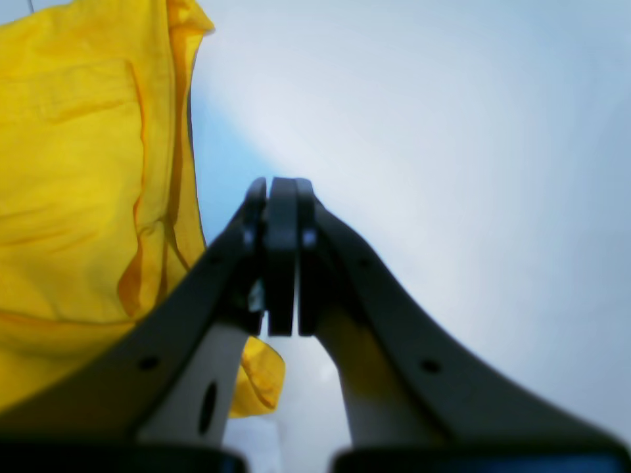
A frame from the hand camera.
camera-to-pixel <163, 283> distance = 18.9 centimetres
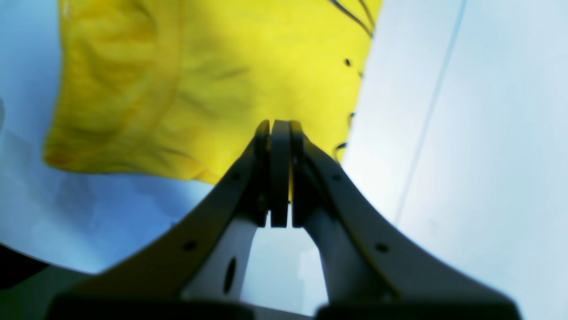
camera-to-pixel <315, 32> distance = 19.9 centimetres
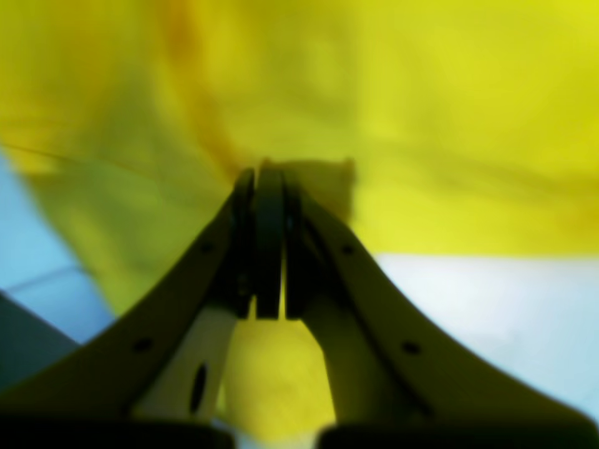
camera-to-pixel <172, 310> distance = 6.4 centimetres
